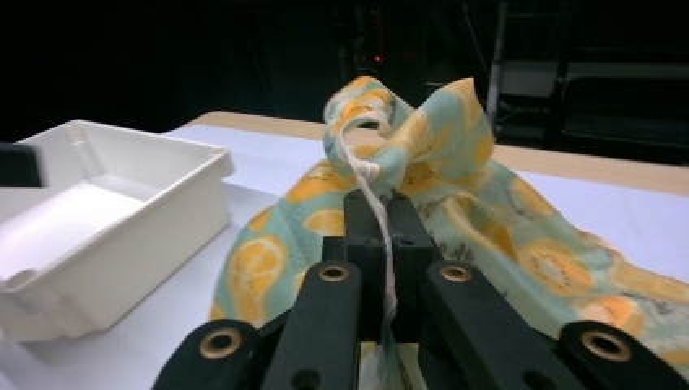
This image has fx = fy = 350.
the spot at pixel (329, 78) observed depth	1674 mm
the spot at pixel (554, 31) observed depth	1510 mm
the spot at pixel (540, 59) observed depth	1521 mm
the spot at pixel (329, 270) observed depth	72 mm
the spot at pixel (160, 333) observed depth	270 mm
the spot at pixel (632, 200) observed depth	330 mm
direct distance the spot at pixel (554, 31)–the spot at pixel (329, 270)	1848 mm
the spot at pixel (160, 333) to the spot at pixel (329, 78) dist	1551 mm
